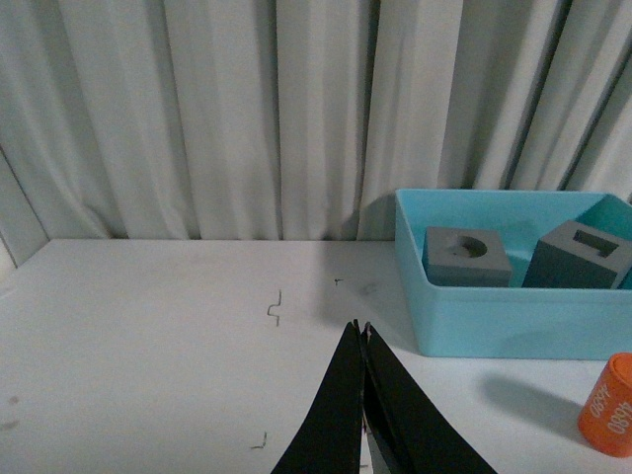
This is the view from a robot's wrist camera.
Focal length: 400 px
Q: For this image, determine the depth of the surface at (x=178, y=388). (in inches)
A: 16.0
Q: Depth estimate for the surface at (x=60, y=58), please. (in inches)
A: 19.7
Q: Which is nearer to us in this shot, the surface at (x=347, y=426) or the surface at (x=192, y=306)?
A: surface at (x=347, y=426)
